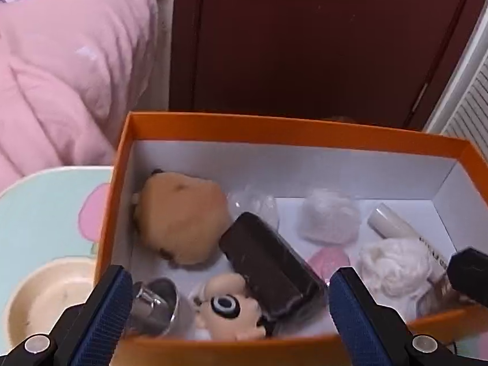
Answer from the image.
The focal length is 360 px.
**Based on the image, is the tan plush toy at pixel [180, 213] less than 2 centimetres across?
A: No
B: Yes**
A

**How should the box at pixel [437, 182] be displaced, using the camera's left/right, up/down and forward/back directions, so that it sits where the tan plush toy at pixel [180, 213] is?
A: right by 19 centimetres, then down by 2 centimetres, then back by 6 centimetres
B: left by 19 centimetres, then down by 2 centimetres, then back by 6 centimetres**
B

